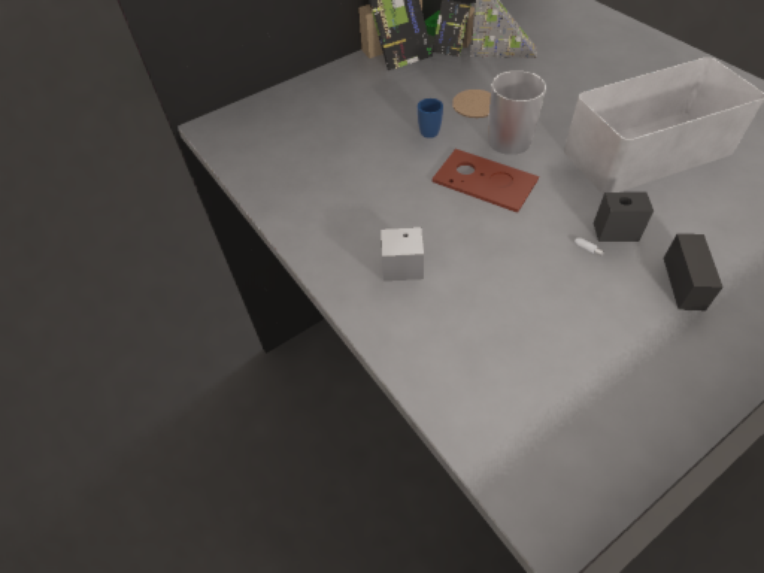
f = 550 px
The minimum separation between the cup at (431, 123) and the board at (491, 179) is 0.056 m.
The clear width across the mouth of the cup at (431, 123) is 0.042 m.
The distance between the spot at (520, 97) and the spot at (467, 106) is 0.129 m.
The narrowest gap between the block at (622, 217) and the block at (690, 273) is 0.046 m.
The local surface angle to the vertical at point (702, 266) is 90°.
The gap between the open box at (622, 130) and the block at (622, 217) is 0.068 m.
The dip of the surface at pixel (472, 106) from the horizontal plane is 0°.
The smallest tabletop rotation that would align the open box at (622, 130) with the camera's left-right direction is 21°.
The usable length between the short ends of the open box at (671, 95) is 0.284 m.
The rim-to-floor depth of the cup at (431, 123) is 0.057 m.
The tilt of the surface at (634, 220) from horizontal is 90°.
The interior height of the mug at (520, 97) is 0.112 m.
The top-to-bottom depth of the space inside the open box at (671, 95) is 0.118 m.
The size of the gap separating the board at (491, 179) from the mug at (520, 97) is 0.036 m.
